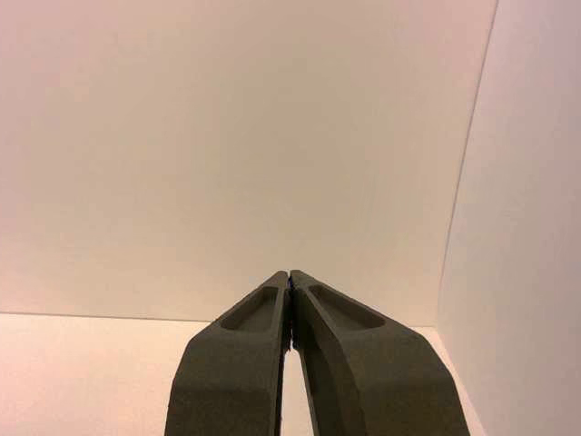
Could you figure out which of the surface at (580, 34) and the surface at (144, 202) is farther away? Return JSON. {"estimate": "surface at (144, 202)"}
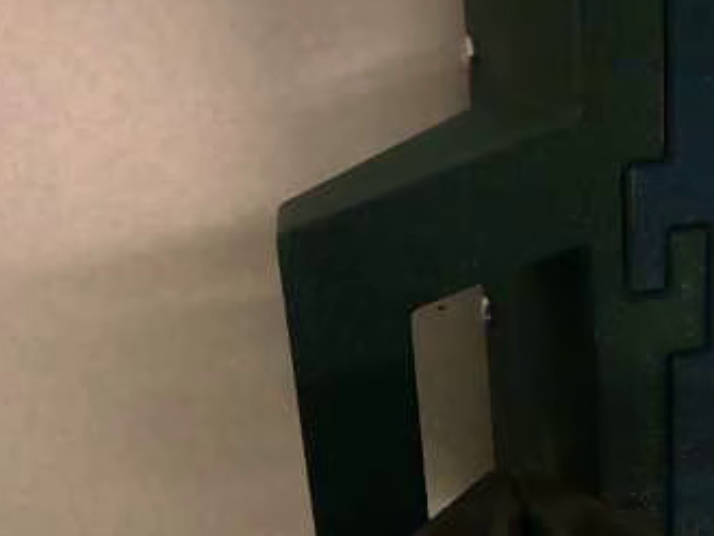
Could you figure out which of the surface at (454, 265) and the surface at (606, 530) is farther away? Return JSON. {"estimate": "surface at (454, 265)"}
